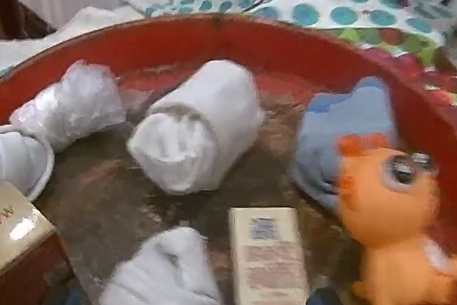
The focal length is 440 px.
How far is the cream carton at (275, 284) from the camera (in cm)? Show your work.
Physical size ≈ 3.2 cm
Edge pixels: (232, 286), (308, 283)
Size in pixels = sqrt((308 - 232)^2 + (286 - 283)^2) = 76 px
Depth = focal length * physical size / size in pixels = 440 * 3.2 / 76 = 18.5 cm
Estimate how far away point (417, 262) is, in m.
0.163
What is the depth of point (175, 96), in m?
0.228
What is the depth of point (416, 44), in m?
0.324
